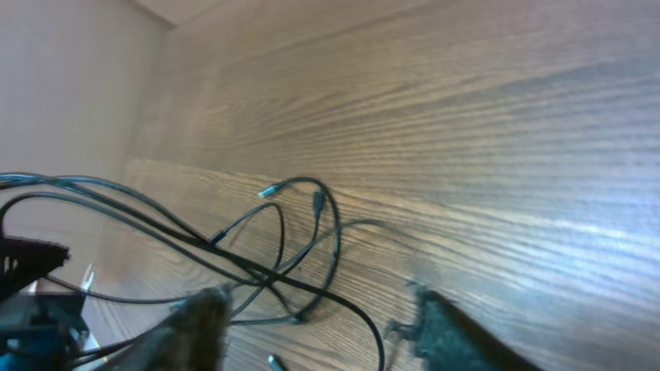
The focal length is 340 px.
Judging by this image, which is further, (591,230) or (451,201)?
(451,201)

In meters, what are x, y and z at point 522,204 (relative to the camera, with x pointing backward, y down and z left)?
(-0.253, 0.016, -0.148)

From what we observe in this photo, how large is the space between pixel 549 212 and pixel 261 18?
0.553m

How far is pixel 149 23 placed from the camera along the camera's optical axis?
0.909 m

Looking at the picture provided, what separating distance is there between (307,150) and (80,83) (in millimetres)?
743

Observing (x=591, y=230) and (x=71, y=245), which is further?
(x=71, y=245)

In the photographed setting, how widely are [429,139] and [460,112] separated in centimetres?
3.6

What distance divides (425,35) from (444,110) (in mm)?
94

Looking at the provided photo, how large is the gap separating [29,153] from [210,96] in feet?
1.603

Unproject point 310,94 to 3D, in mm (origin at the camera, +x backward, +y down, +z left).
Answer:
(-450, -120, 22)

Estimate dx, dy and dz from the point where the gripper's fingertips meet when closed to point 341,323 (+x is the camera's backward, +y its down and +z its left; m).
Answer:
(-0.239, 0.104, -0.015)

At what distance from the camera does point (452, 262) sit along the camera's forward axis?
0.909 ft

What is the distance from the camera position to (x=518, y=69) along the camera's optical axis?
10.94 inches

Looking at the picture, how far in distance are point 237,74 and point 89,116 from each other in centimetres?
51.1

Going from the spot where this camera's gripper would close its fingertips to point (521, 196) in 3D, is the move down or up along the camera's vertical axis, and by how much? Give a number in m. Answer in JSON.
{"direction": "up", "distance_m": 0.025}

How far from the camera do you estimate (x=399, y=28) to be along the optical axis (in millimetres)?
375

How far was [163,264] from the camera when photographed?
0.621 metres

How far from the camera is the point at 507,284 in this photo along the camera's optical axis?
246 millimetres

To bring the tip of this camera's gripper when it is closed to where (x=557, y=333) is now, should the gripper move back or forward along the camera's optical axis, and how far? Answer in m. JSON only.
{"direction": "forward", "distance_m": 0.126}

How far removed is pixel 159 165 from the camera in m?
0.746

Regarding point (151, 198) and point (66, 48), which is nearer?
point (151, 198)

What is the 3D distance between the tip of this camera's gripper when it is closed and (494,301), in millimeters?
206

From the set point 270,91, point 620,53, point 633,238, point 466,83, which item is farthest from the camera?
point 270,91

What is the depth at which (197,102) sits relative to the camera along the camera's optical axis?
2.264ft

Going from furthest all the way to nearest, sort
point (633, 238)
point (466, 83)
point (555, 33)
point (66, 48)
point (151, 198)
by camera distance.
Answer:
point (66, 48) → point (151, 198) → point (466, 83) → point (555, 33) → point (633, 238)

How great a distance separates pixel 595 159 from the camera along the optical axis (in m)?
0.229

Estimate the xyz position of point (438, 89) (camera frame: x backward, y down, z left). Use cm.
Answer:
(-32.3, -9.2, -10.8)
